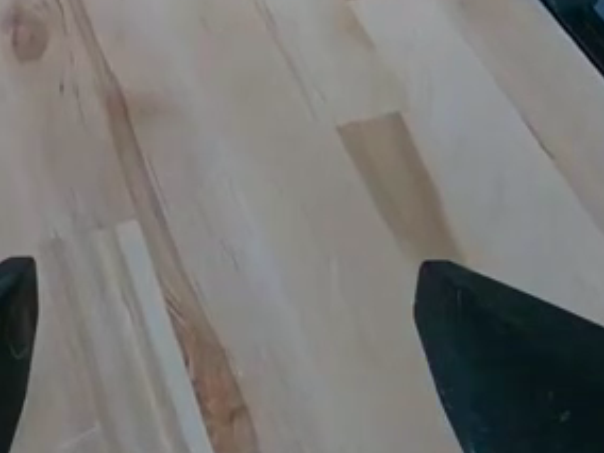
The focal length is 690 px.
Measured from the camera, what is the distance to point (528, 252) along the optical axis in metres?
0.294

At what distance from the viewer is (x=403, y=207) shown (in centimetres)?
29.4

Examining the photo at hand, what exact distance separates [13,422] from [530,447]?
66 mm

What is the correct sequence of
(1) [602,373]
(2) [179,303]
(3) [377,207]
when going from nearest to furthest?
(1) [602,373] → (2) [179,303] → (3) [377,207]

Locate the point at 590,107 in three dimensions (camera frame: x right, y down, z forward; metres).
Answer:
(0.128, -0.055, 0.338)

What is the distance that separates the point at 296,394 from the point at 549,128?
0.170 metres

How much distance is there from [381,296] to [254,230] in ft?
0.178

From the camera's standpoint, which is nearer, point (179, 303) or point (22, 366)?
point (22, 366)

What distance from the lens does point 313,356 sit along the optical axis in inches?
10.10

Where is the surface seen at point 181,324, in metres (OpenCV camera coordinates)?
(-0.044, 0.036, 0.253)

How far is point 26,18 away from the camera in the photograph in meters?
0.311

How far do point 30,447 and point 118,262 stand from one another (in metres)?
0.074

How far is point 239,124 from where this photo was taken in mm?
301

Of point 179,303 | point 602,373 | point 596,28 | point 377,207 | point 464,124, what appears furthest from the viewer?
point 596,28

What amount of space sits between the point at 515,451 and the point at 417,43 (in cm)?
27.9

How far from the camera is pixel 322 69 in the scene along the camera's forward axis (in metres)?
0.324

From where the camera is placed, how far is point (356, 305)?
10.61 inches

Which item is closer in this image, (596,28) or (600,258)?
(600,258)

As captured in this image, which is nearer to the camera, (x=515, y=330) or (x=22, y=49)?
(x=515, y=330)

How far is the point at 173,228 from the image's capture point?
0.889 feet

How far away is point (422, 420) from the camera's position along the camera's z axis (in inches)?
9.97

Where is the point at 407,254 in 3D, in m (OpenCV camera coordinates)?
(0.040, 0.010, 0.284)

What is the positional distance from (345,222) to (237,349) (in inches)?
2.76
